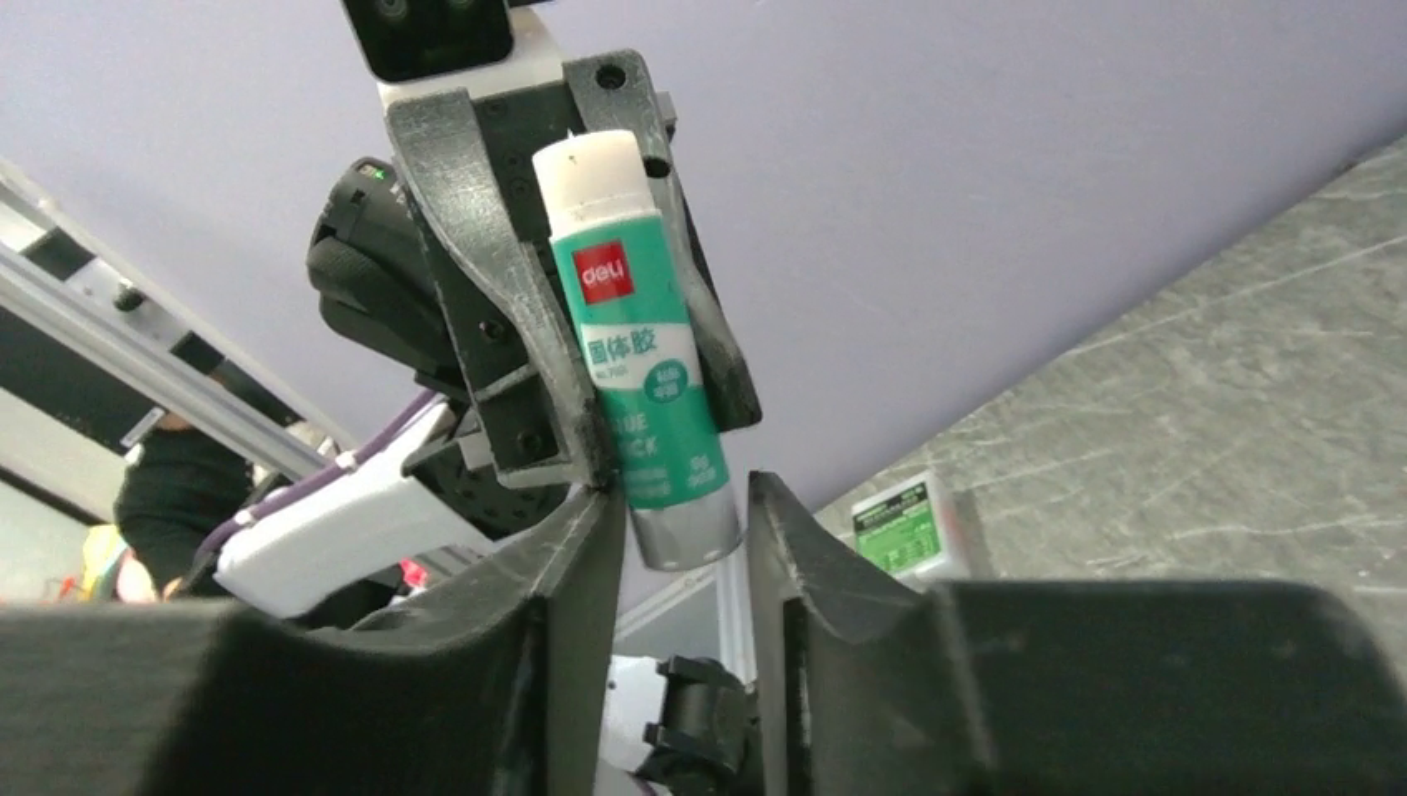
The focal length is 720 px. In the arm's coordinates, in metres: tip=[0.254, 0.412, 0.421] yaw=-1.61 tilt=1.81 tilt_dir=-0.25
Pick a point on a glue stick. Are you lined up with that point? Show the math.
Glue stick: pixel (613, 256)
Going straight down, the gripper lands at: (688, 485)
Offset right in the picture: about 0.025 m (as if seen from straight overhead; perspective puts the point's pixel left of the landing spot)
Offset up in the picture: about -0.008 m (as if seen from straight overhead; perspective puts the point's pixel above the landing spot)
Picture right, in the arm's axes = (cos(yaw), sin(yaw)) = (cos(-1.61), sin(-1.61)) = (-0.039, -0.999)
Picture up, in the arm's axes = (-sin(yaw), cos(yaw)) = (0.999, -0.039)
Move = offset right * picture right + offset up * picture up = 0.025 * (-0.039, -0.999) + (-0.008) * (0.999, -0.039) = (-0.009, -0.025) m
Goal = tip + move = (0.254, 0.412) + (-0.009, -0.025) = (0.245, 0.387) m
Distance to move = sqrt((-0.009)^2 + (-0.025)^2) = 0.027 m
Lined up (within 0.02 m)? 0.027 >= 0.02, so no
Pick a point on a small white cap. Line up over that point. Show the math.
Small white cap: pixel (593, 183)
Going straight down, the gripper lands at: (688, 485)
Offset right in the picture: about 0.029 m (as if seen from straight overhead; perspective puts the point's pixel left of the landing spot)
Offset up in the picture: about 0.000 m
Picture right, in the arm's axes = (cos(yaw), sin(yaw)) = (cos(-1.61), sin(-1.61)) = (-0.039, -0.999)
Picture up, in the arm's axes = (-sin(yaw), cos(yaw)) = (0.999, -0.039)
Move = offset right * picture right + offset up * picture up = 0.029 * (-0.039, -0.999) + 0.000 * (0.999, -0.039) = (-0.001, -0.029) m
Goal = tip + move = (0.254, 0.412) + (-0.001, -0.029) = (0.253, 0.383) m
Distance to move = sqrt((-0.001)^2 + (-0.029)^2) = 0.029 m
Already lined up (within 0.02 m)? 0.029 >= 0.02, so no
